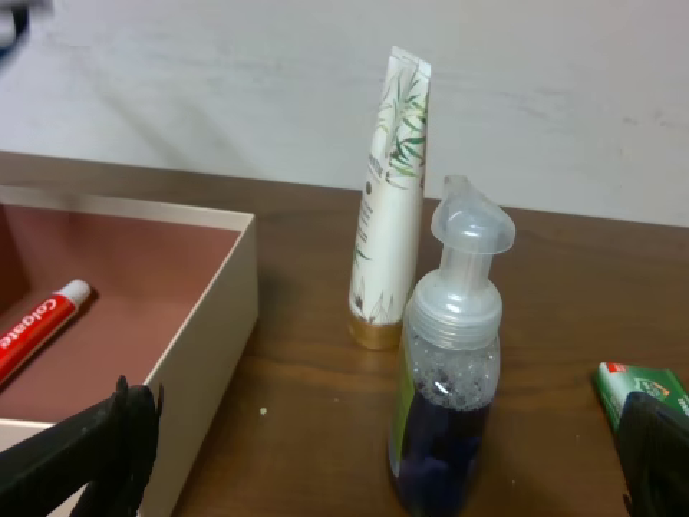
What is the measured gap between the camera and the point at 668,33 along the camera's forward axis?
1.601ft

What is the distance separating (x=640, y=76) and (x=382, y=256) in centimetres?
43.1

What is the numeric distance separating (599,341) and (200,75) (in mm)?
523

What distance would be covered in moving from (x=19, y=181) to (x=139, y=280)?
0.32 m

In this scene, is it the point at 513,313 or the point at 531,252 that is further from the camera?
the point at 531,252

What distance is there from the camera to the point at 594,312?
0.42 meters

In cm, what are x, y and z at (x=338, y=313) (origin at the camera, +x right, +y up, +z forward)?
(-0.4, -4.7, 39.9)

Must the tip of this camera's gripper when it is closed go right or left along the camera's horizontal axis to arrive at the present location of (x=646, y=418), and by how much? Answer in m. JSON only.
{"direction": "right", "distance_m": 0.048}

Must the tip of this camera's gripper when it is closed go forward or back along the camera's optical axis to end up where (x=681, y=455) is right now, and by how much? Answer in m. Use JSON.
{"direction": "back", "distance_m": 0.023}

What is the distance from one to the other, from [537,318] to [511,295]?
0.122 ft

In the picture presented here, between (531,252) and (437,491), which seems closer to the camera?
(437,491)

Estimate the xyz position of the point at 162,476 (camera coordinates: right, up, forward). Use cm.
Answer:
(-8.5, -10.2, 22.7)

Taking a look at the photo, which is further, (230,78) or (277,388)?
(230,78)

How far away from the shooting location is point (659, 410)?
3.10 inches

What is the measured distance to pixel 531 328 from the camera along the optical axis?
0.39 meters

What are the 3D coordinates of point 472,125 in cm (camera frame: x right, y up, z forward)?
(16.1, 16.5, 56.6)

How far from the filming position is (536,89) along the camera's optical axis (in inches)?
21.07

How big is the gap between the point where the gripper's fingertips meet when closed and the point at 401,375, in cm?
13.5

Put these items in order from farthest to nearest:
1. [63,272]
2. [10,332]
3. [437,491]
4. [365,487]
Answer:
[63,272] > [10,332] > [365,487] > [437,491]

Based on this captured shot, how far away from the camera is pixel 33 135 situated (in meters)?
0.64

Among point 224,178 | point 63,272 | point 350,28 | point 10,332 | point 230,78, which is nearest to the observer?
point 10,332

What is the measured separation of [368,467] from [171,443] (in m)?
0.11

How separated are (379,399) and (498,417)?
8.2cm

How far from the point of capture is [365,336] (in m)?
0.36

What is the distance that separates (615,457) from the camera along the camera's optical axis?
0.28m

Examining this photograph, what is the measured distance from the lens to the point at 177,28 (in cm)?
54.8

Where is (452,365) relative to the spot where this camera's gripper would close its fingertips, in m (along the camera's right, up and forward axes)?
(0.038, -0.012, 0.103)
